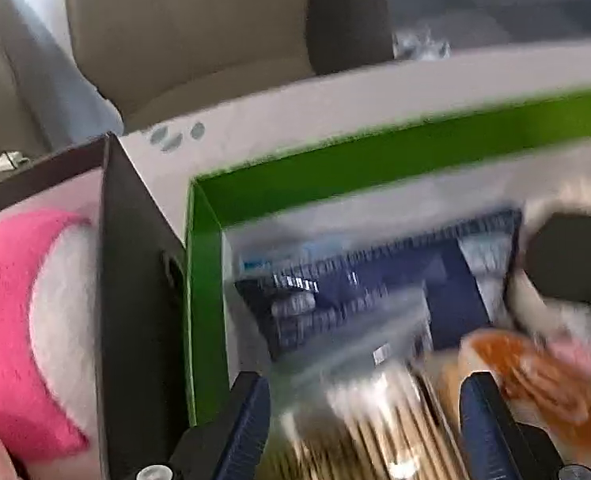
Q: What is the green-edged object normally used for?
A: It is a container used for holding or sorting items.
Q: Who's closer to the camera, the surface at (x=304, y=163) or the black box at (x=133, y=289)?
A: Between the surface at (x=304, y=163) and the black box at (x=133, y=289), the one that comes first in depth is the black box at (x=133, y=289).
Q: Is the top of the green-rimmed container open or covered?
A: Open
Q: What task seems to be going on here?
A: The gripper seems to be picking up or placing packaged items in a green-rimmed bin.
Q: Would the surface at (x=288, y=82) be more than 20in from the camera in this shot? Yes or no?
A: yes
